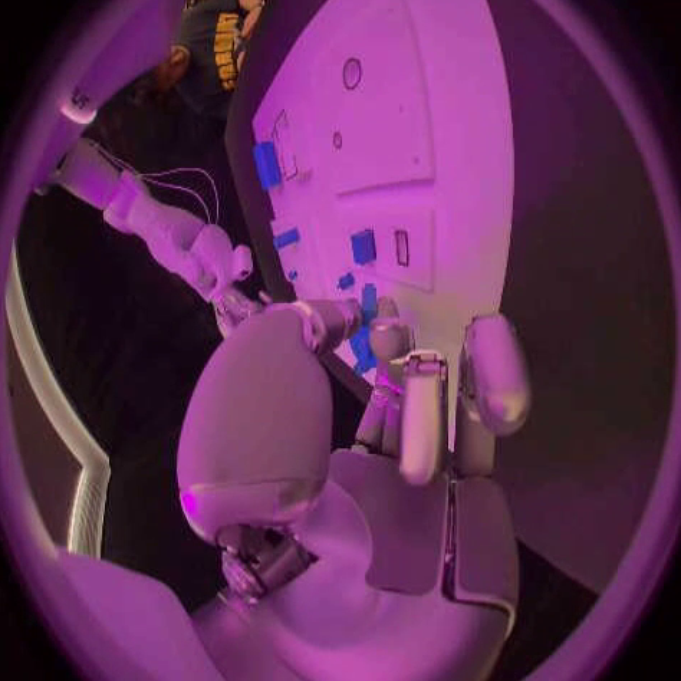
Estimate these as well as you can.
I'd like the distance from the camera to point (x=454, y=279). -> The camera is 12.6 centimeters from point (x=454, y=279).
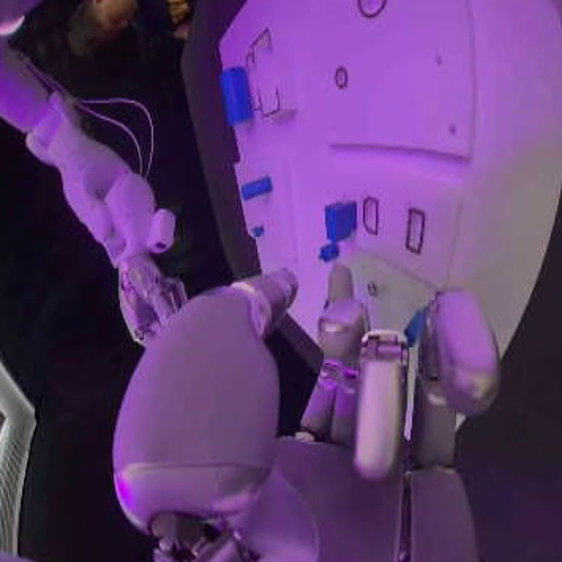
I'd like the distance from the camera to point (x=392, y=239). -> The camera is 14.2 centimeters from point (x=392, y=239).
